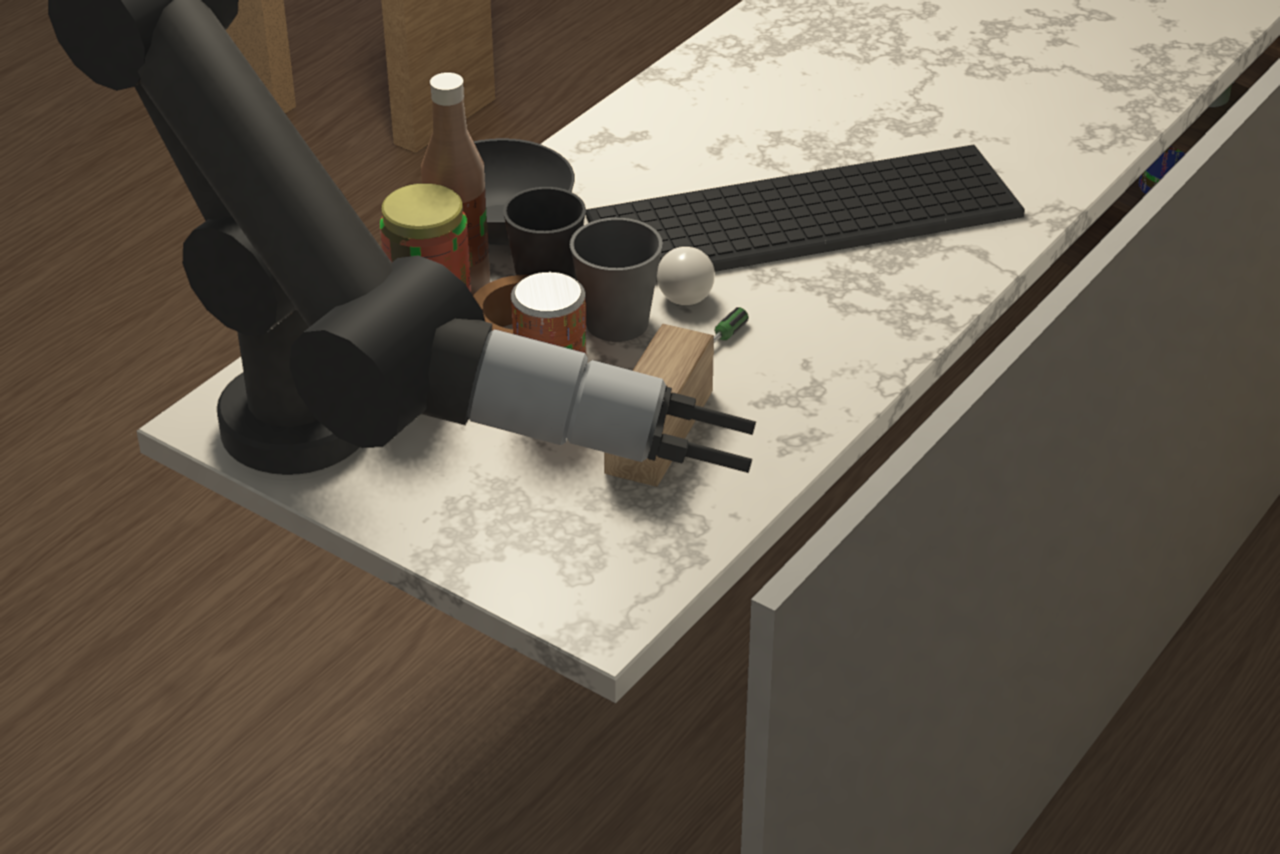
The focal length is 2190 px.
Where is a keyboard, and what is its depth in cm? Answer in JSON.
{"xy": [827, 208], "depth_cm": 225.0}
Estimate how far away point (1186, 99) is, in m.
2.44
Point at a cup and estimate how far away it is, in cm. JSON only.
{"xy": [617, 275], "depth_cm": 203.6}
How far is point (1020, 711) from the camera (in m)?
2.22
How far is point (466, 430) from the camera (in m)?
2.00
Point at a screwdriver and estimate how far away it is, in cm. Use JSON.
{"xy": [731, 324], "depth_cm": 209.3}
